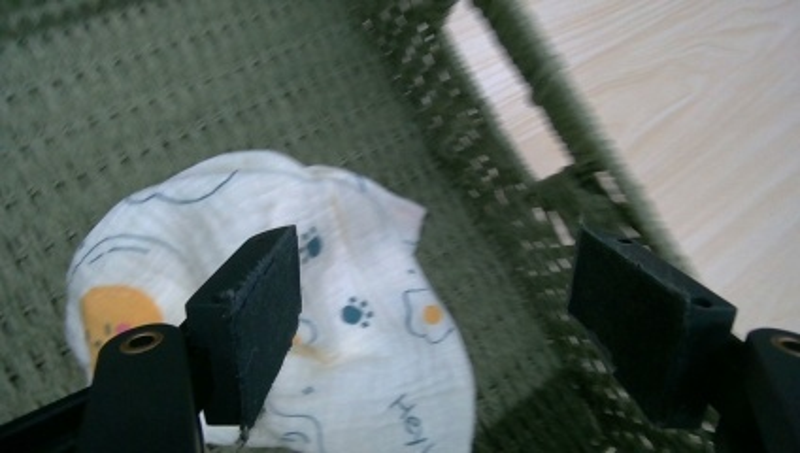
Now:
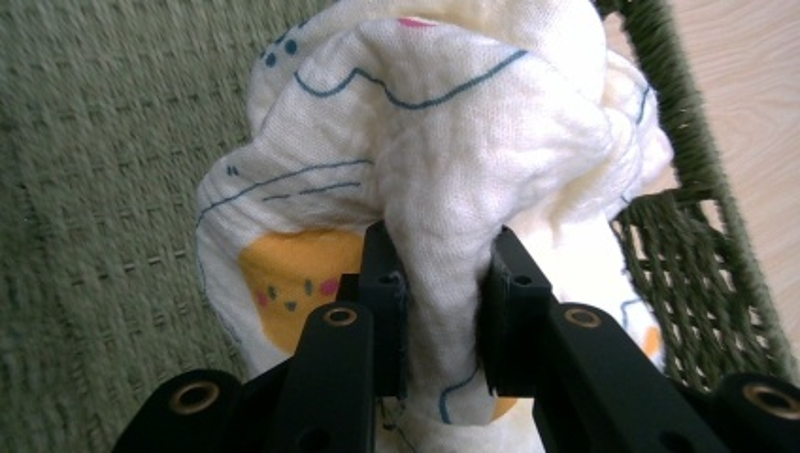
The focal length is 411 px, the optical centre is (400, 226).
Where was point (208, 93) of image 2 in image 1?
[97, 162]
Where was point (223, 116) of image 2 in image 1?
[116, 182]
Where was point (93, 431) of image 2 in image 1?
out of view
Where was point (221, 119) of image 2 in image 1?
[115, 186]
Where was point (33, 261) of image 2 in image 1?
out of view
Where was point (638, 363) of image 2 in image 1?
on the gripper
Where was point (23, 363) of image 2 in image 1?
out of view
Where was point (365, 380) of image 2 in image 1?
on the gripper
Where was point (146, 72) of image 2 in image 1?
[27, 156]
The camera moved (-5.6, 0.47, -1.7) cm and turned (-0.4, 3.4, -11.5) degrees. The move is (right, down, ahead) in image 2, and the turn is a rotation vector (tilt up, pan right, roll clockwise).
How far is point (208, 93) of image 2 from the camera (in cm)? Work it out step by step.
Same point in image 1: (97, 162)
Lens distortion: small
With the camera's turn undone = (97, 162) rotated by (0.4, -3.4, 11.5) degrees = (78, 92)
Shift in x = 78 − 208 = -130 px
Pixels from centre = 78 − 400 = -322 px
Depth = (focal length × move right − pixels from centre × move ahead) ÷ shift = (411 × (-5.6) − (-322) × (-1.7)) ÷ (-130) = (-2301.6 − 547.4) ÷ (-130) = -2849 ÷ (-130) = 21.9 cm
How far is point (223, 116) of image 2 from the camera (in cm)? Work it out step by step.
Same point in image 1: (116, 182)
Lens distortion: small
With the camera's turn undone = (116, 182) rotated by (0.4, -3.4, 11.5) degrees = (94, 116)
Shift in x = 94 − 223 = -129 px
Pixels from centre = 94 − 400 = -306 px
Depth = (focal length × move right − pixels from centre × move ahead) ÷ shift = (411 × (-5.6) − (-306) × (-1.7)) ÷ (-129) = (-2301.6 − 520.2) ÷ (-129) = -2821.8 ÷ (-129) = 21.9 cm
